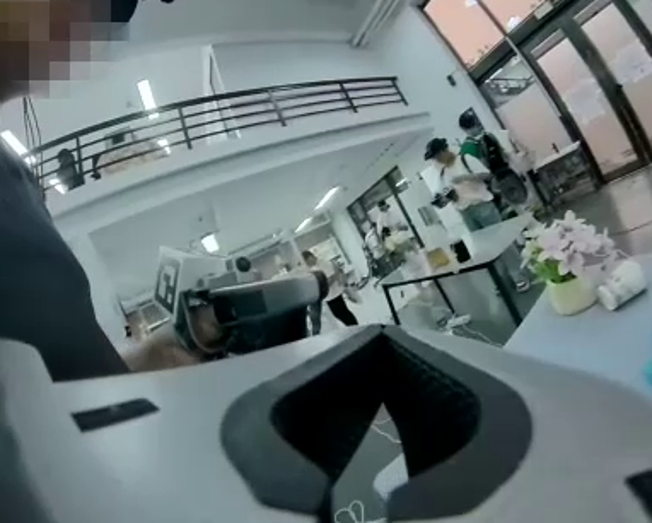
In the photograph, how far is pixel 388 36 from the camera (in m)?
3.75

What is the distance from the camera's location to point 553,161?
261.2cm

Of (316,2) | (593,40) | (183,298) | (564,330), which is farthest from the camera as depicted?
(316,2)

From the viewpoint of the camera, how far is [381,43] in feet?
13.03

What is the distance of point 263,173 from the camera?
3.12 meters

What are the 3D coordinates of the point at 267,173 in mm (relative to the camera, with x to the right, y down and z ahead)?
(-776, -1081, 3164)

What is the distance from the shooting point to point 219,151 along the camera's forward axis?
2.74 m

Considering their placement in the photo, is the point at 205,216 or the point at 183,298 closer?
the point at 183,298

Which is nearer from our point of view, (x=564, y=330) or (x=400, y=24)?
(x=564, y=330)

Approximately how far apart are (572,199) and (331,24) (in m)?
5.47

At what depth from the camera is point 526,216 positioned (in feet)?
4.17

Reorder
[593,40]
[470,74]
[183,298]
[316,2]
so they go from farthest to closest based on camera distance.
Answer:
[316,2] > [470,74] > [593,40] > [183,298]

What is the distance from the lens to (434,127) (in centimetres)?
400.0

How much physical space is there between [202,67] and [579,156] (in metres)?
6.70

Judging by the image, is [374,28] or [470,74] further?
[374,28]

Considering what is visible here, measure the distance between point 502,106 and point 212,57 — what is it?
485.0 centimetres

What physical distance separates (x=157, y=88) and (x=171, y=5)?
1.69 meters

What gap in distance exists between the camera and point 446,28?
9.724 ft

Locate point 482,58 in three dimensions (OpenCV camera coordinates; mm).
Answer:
(2401, -3149, 2746)

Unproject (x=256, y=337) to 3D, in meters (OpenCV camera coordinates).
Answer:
(-0.062, 0.069, 0.239)

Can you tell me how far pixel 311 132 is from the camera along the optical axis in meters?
3.14

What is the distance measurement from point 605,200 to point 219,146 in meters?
4.71

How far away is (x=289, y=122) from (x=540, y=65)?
3.84m
